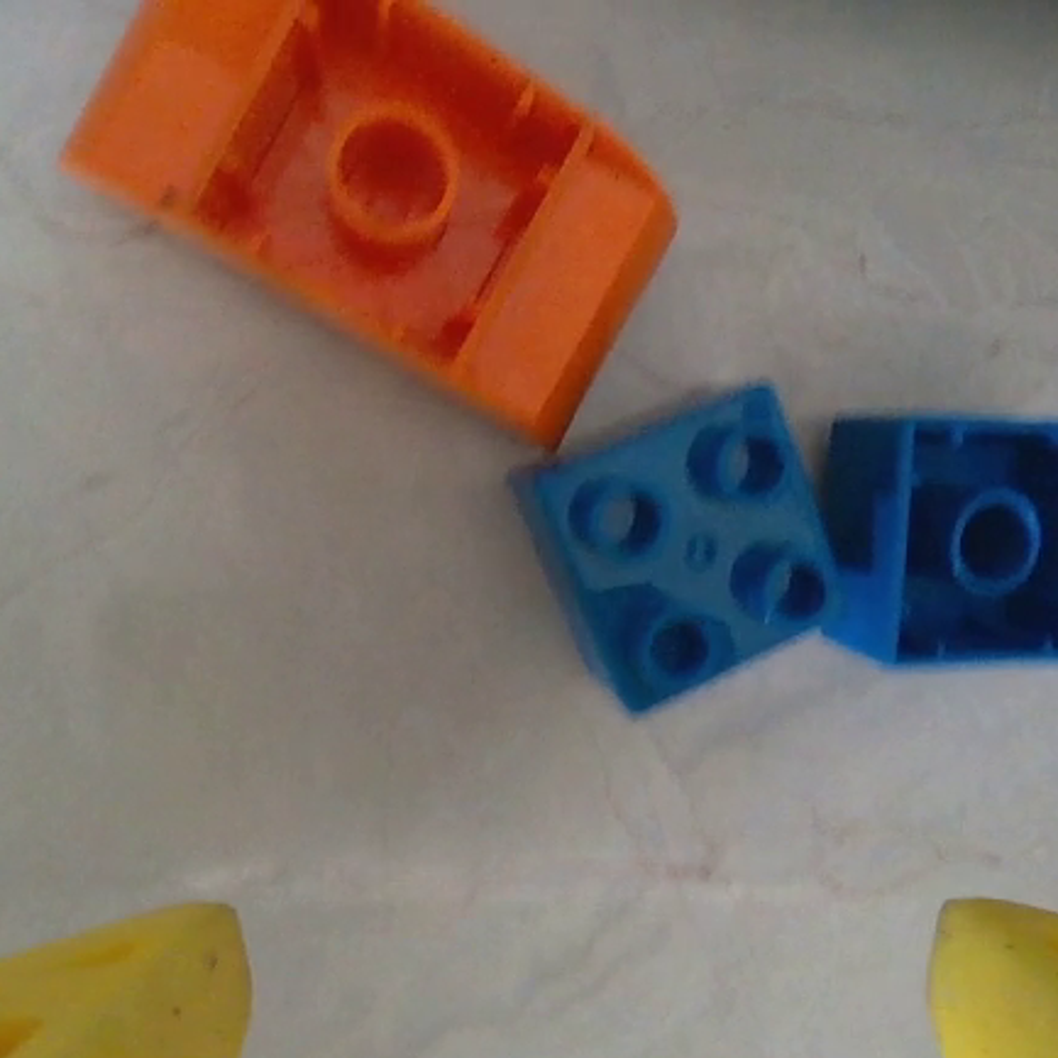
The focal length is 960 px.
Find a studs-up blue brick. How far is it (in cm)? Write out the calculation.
Pixel: (685, 546)
Edges: (638, 427), (737, 663)
Apparent size = sqrt((737 - 638)^2 + (663 - 427)^2) = 256 px
Actual size: about 3.1 cm
Distance from the camera = focal length * actual size / apparent size = 960 * 3.1 / 256 = 11.6 cm
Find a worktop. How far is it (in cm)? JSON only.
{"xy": [182, 687], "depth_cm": 12.1}
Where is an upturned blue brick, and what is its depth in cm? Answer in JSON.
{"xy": [973, 541], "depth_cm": 12.5}
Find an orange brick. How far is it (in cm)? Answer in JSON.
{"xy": [387, 199], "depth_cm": 10.4}
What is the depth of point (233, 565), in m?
0.120
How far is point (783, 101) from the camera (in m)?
0.127
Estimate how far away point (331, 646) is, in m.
0.125
